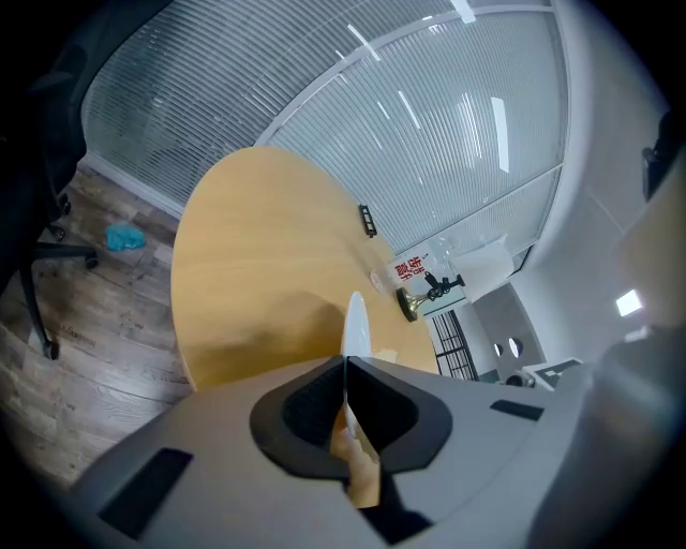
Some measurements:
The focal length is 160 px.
(1) I need to know if the spot at (268, 257) is closer than 30 cm to the camera.
Solution: yes
(2) How far away does the spot at (404, 281) sit from the point where this was shot? A rough figure will do.
Solution: The estimated depth of the spot at (404, 281) from the camera is 38 cm.
(3) What's the distance to the spot at (440, 275) from the camera position? A rough figure will do.
Solution: The spot at (440, 275) sits 155 cm from the camera.
(4) Work out how far the spot at (458, 296) is from the camera's viewpoint. A rough figure will do.
Solution: From where the picture was taken, the spot at (458, 296) is about 216 cm away.
(5) Tell which is farther away: the spot at (433, 291) or the spot at (481, 320).
Solution: In terms of distance to the camera, between the spot at (433, 291) and the spot at (481, 320) the larger belongs to the spot at (481, 320).
